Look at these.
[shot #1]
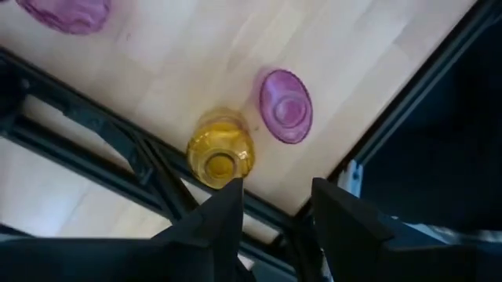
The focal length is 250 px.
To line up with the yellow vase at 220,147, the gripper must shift left.
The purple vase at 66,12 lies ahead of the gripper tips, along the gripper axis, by 13.3 cm.
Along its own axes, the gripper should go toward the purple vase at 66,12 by 16.3 cm to the left and 8.7 cm up.
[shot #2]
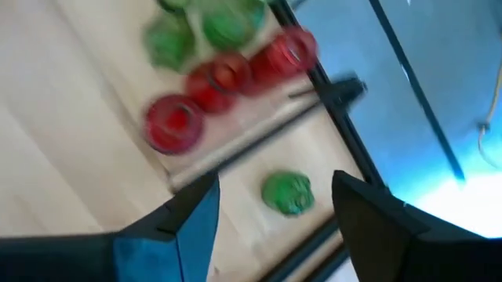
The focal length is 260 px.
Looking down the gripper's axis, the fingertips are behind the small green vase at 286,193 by 22.1 cm.
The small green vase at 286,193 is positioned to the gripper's right.
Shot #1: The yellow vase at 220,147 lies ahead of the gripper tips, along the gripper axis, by 9.8 cm.
